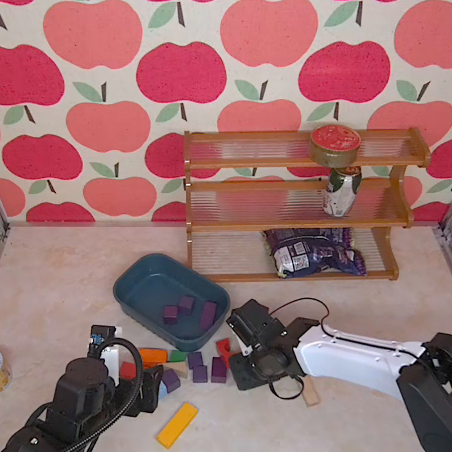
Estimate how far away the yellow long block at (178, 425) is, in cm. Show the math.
Edges: (162, 445), (193, 405)
Physical size ≈ 9.1 cm
Apparent size = sqrt((193 - 162)^2 + (445 - 405)^2) = 51 px
Focal length ≈ 470 px
Distance from the camera = focal length * physical size / apparent size = 470 * 9.1 / 51 = 83.9 cm
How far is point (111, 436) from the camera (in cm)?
88.6
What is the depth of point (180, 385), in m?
0.946
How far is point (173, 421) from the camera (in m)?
0.897
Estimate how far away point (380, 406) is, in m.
0.923
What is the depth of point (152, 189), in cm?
119.0
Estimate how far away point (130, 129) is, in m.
1.059
